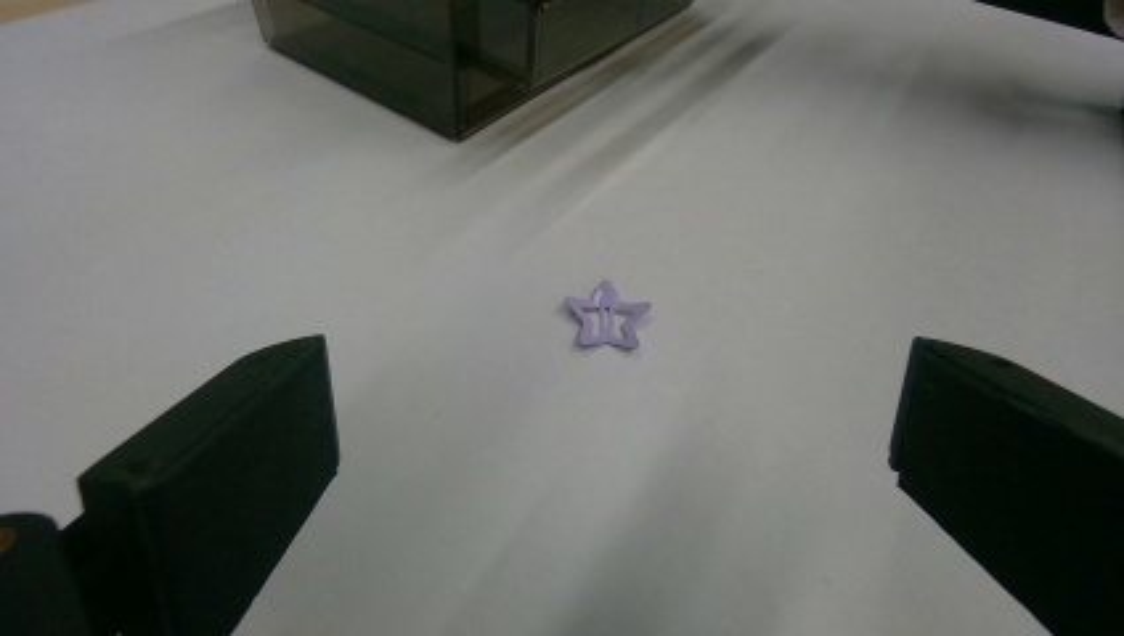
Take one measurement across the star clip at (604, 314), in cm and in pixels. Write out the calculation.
Actual span ~ 2.4 cm
Endpoints: (570, 313), (639, 317)
Span in pixels = sqrt((639 - 570)**2 + (317 - 313)**2) = 69 px
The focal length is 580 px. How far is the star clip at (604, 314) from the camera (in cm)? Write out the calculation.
Distance from the camera = focal length * actual span / span in pixels = 580 * 2.4 / 69 = 20.2 cm
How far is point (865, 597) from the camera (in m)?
0.145
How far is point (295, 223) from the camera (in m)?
0.211
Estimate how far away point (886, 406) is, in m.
0.184
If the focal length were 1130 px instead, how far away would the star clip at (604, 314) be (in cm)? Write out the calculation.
Distance from the camera = focal length * actual span / span in pixels = 1130 * 2.4 / 69 = 39.3 cm
